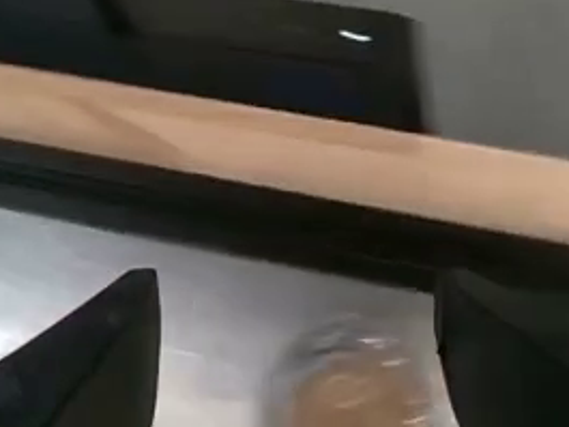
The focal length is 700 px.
Q1. How far away from the viewer does the point at (x=460, y=408) sit? (in inches)
A1. 3.9 inches

Q2. I'd like the distance from the camera to the point at (x=168, y=280). (in inches)
A2. 8.8 inches

Q3. Compute the norm of the vector from the point at (x=121, y=271) to the point at (x=424, y=355). (in inches)
A3. 3.8 inches

Q4. Estimate depth: the point at (x=524, y=320). (in inches)
A4. 3.4 inches

Q5. Is the point at (x=59, y=374) farther from the camera than the point at (x=121, y=271), or is it the other way around?
A5. the point at (x=121, y=271)

Q6. What distance is the point at (x=424, y=355) from the camera at? (in inches)
A6. 8.4 inches

Q7. The point at (x=499, y=183) is how far from the camera? (in inches)
A7. 8.5 inches

